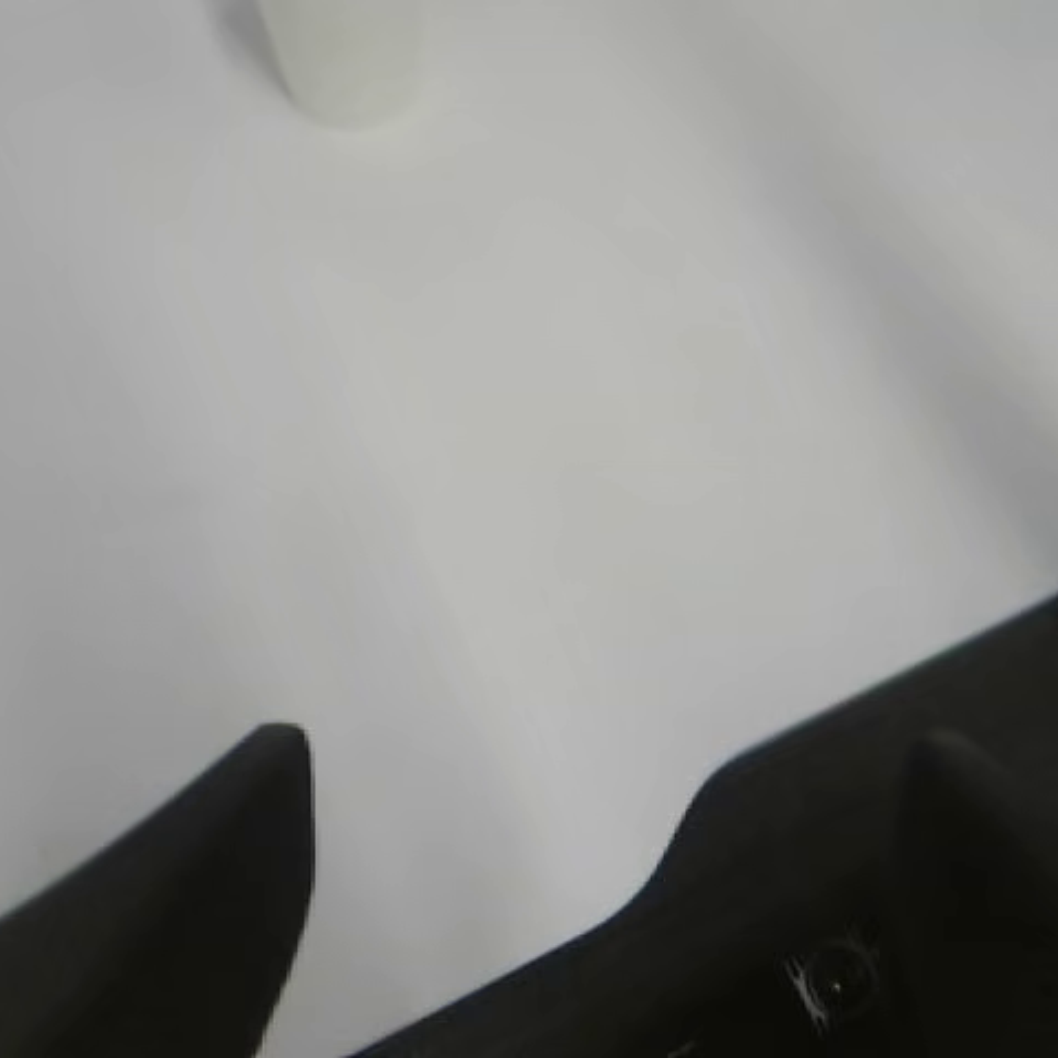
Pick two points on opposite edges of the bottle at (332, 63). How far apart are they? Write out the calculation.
Actual size ≈ 5.2 cm
Opposite edges: (278, 63), (419, 63)
Size in the image = 419 - 278 = 141 px
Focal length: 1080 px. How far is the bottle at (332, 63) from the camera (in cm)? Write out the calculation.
Distance = focal length * actual size / size in the image = 1080 * 5.2 / 141 = 39.8 cm
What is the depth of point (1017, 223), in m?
0.432
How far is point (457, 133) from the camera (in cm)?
42.6
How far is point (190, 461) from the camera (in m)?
0.350
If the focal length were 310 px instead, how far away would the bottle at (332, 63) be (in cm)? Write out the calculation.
Distance = focal length * actual size / size in the image = 310 * 5.2 / 141 = 11.4 cm
